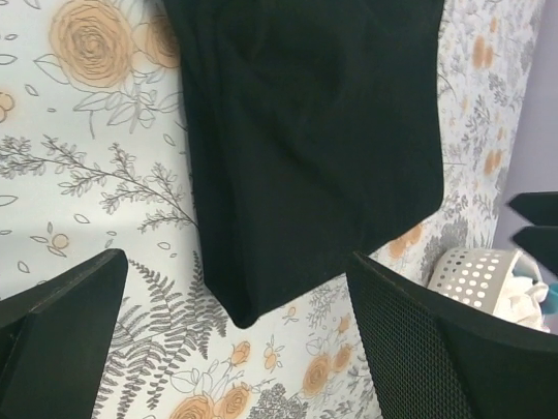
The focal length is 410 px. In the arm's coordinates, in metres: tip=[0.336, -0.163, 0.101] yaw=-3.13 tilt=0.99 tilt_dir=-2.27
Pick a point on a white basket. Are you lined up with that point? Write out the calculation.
White basket: pixel (470, 276)
Going straight down, the gripper lands at: (119, 222)
Error right in the image ~ 0.415 m
Error up in the image ~ -0.120 m
Image right, in the arm's axes = (cos(yaw), sin(yaw)) = (cos(-3.13), sin(-3.13)) = (-1.000, -0.012)
Image up, in the arm's axes = (-sin(yaw), cos(yaw)) = (0.012, -1.000)
Move = error right * image right + error up * image up = 0.415 * (-1.000, -0.012) + (-0.120) * (0.012, -1.000) = (-0.416, 0.115) m
Target = tip + move = (0.336, -0.163) + (-0.416, 0.115) = (-0.080, -0.048) m
Length of the move = sqrt((-0.416)**2 + 0.115**2) = 0.432 m
Lined up (within 0.02 m)? 0.432 >= 0.02, so no
